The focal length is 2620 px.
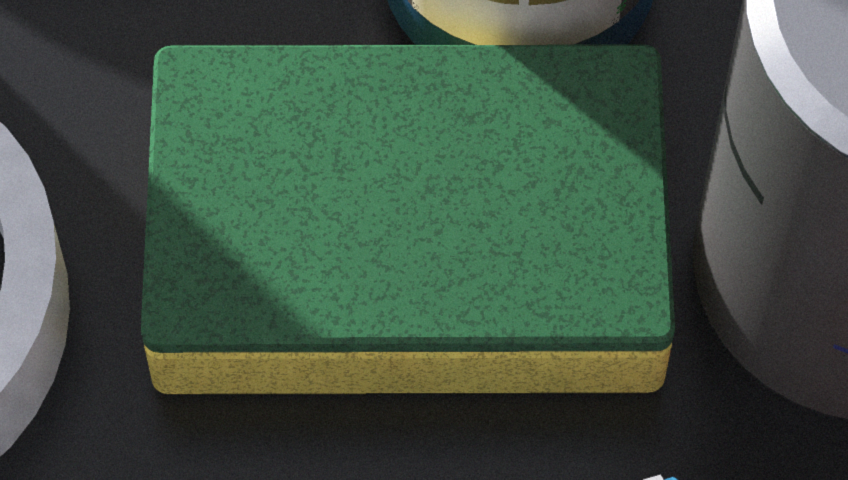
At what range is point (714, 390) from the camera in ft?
1.794

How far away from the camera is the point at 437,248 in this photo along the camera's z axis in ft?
1.741

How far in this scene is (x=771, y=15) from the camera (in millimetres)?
460

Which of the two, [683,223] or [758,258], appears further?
[683,223]

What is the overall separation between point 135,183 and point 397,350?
0.080m

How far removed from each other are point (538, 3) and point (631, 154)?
0.038 metres

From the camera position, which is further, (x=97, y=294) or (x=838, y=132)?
(x=97, y=294)

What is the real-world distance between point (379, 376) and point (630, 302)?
0.054 metres

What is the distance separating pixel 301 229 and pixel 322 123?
0.025 meters

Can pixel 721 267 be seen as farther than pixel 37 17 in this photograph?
No

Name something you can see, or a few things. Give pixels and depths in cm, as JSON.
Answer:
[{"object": "sponge", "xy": [407, 220], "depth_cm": 53.4}]

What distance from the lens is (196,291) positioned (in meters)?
0.526

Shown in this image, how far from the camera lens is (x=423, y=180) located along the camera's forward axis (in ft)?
1.764

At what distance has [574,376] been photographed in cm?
53.7

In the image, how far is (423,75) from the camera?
549 mm

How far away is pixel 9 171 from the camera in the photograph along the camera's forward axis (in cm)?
54.2

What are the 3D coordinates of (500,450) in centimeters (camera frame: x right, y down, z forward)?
(1.6, 4.3, 54.0)

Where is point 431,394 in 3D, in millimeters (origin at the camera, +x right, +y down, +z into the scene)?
(2, 32, 546)
